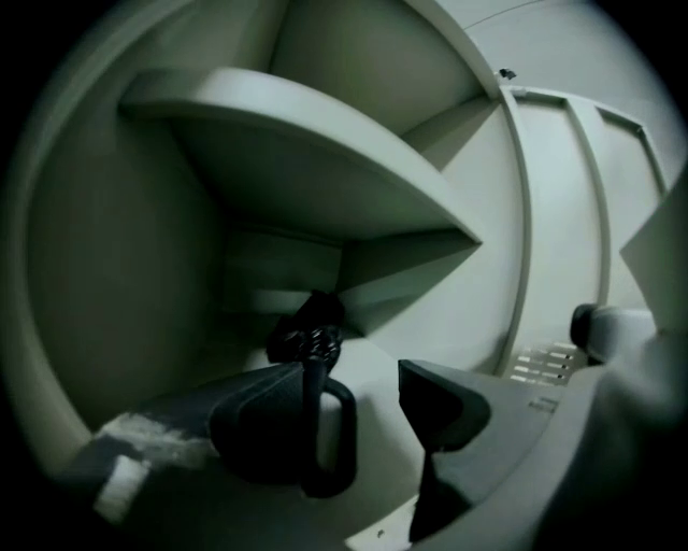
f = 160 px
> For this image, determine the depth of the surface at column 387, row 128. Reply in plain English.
It's about 255 mm away.
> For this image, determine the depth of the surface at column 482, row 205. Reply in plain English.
It's about 151 mm away.
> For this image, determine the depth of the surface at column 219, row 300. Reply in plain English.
It's about 277 mm away.
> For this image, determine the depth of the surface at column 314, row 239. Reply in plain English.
It's about 385 mm away.
